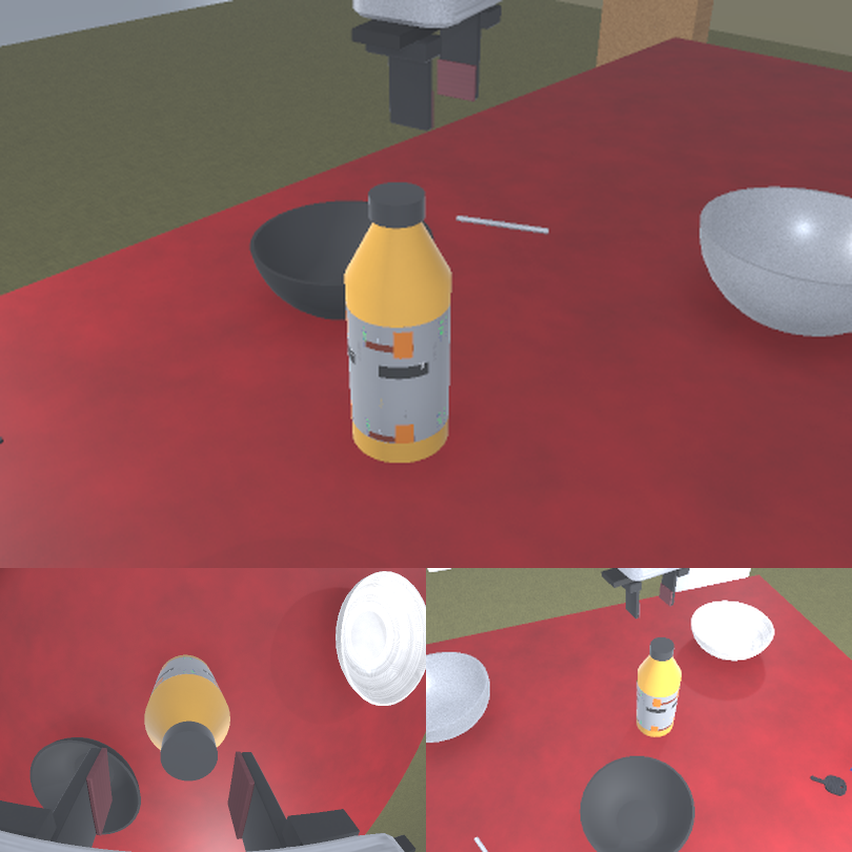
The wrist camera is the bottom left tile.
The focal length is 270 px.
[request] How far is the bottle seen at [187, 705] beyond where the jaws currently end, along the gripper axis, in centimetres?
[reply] 7.4cm
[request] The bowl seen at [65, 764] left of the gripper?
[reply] yes
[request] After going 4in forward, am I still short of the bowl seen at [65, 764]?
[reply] yes
